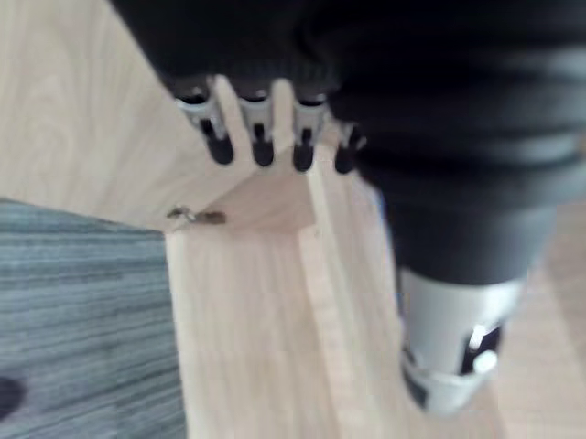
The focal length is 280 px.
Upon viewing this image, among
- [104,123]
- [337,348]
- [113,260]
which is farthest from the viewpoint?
[337,348]

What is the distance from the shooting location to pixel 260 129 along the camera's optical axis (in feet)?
0.44

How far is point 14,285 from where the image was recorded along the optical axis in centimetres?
42.7

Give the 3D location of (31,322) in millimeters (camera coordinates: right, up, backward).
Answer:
(-419, -151, -429)

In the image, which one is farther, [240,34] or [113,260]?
[113,260]

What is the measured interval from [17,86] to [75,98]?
4.1 cm

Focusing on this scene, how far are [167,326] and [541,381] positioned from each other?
0.66m

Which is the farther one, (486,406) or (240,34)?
(486,406)

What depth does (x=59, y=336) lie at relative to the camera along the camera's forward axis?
1.467 ft

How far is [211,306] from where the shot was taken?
1.855ft

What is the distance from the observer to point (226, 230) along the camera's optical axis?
0.64 m

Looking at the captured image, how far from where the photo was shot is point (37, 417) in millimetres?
401

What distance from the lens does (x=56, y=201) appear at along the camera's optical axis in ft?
1.39

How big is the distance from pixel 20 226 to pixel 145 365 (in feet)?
1.04

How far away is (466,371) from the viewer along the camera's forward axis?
0.205ft

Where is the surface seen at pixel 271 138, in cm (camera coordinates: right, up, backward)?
(-1.5, 4.7, -14.7)

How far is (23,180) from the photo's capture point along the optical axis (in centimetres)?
36.1

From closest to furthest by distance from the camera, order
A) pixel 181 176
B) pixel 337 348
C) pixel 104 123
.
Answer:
pixel 104 123
pixel 181 176
pixel 337 348

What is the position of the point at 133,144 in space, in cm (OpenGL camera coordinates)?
(-18.1, 9.0, -30.2)

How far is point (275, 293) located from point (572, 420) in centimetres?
55.6

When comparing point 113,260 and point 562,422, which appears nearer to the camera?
point 562,422

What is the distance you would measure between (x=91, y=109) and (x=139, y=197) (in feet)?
0.61

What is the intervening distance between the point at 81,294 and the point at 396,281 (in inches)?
23.22
